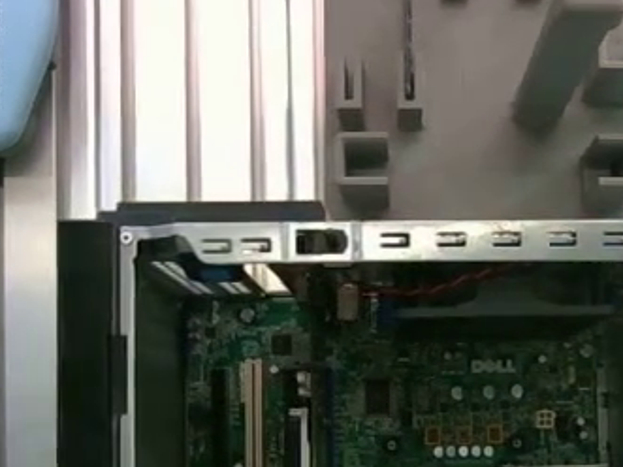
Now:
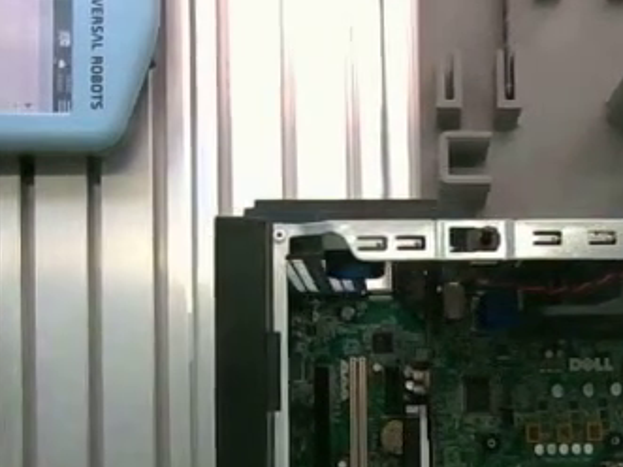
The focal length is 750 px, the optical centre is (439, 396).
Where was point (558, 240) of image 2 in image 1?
[406, 241]
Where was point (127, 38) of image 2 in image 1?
[23, 39]
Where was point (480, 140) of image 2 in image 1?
[377, 141]
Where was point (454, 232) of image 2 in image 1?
[301, 234]
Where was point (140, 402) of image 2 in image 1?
[42, 404]
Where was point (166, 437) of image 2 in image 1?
hidden
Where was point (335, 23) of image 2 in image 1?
[241, 24]
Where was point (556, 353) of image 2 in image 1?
[454, 354]
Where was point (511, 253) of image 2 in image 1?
[358, 255]
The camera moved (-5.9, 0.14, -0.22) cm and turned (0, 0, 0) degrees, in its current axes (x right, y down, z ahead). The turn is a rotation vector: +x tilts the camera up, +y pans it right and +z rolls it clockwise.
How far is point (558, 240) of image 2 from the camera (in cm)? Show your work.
Same point in image 1: (406, 241)
Lens distortion: small
Without the rotation = (406, 241) rotated by (0, 0, 0) degrees = (406, 241)
Shift in x = 406 - 558 = -152 px
Pixels from centre = 406 - 439 = -33 px
Depth = (focal length × move right - pixels from centre × move ahead) / shift = (750 × (-5.9) - (-33) × (-0.22)) / (-152) = (-4425 - 7.26) / (-152) = -4432.26 / (-152) = 29.2 cm
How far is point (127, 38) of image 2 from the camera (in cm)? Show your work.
Same point in image 1: (23, 39)
Lens distortion: too large to triangulate
Depth by eye ≈ 42.6 cm
